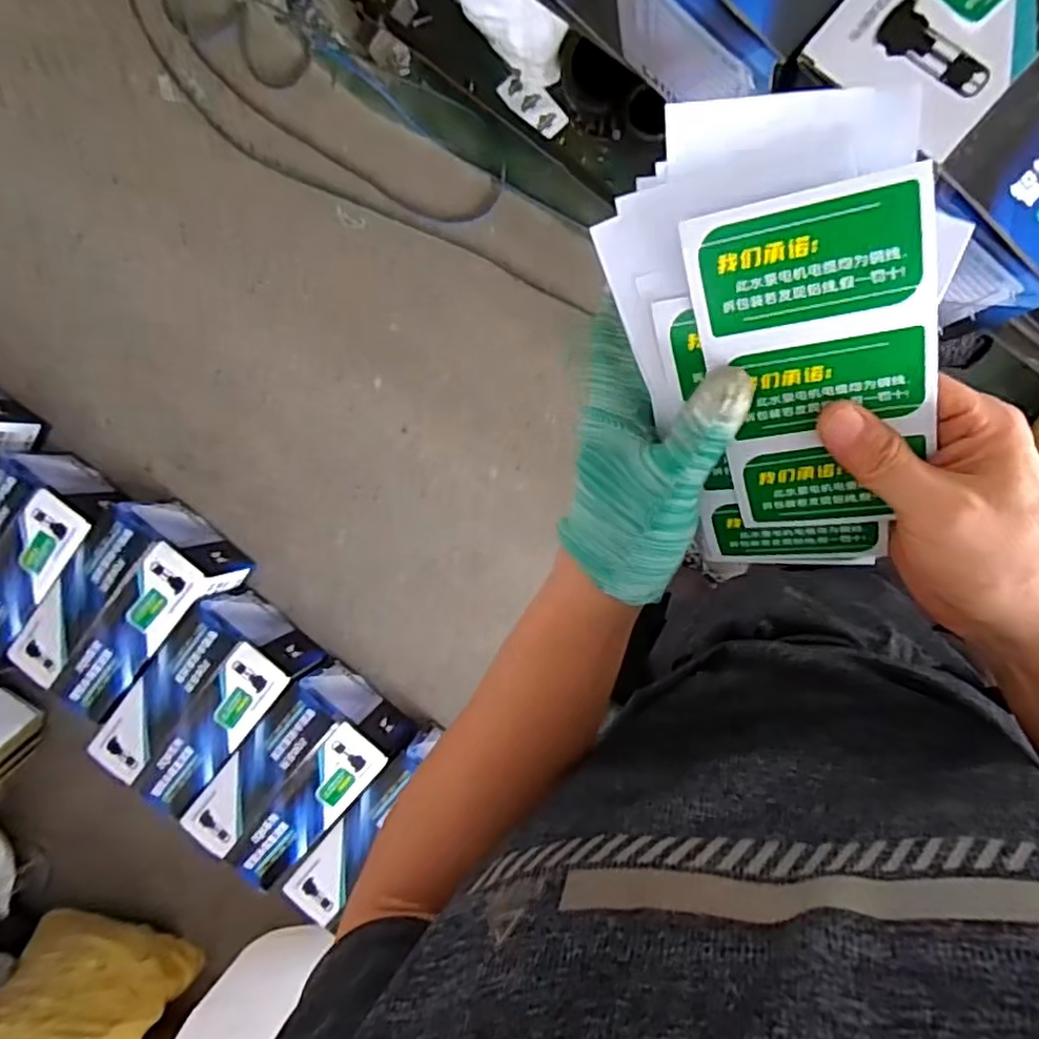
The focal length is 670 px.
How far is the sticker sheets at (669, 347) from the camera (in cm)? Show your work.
Endpoints: (786, 93), (786, 564)
Real size ≈ 21.7 cm
Apparent size = 564 − 93 = 471 px
Depth = focal length × real size ÷ apparent size = 670 × 21.7 ÷ 471 = 30.9 cm
